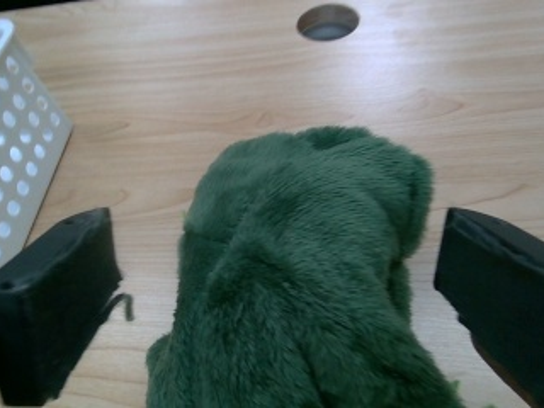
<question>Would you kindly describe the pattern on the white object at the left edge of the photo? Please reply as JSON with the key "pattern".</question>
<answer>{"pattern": "rows of small round holes"}</answer>
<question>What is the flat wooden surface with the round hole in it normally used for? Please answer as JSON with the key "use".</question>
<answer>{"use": "working at or placing things on, as a desk or table"}</answer>
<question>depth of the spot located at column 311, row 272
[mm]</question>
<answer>103 millimetres</answer>
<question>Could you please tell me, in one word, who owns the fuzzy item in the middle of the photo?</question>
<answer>Unknown</answer>
